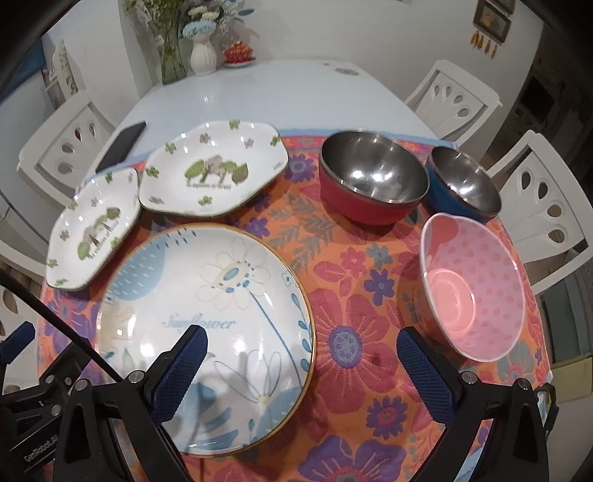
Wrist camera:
the pink dotted bowl at (x=474, y=286) distance from viewpoint	20 cm
lens-to-red steel bowl at (x=371, y=182) distance	25 cm
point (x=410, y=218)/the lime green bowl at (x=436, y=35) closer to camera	No lime green bowl in view
camera range to point (x=357, y=314)	20 cm
lens-to-point (x=194, y=98) distance	42 cm
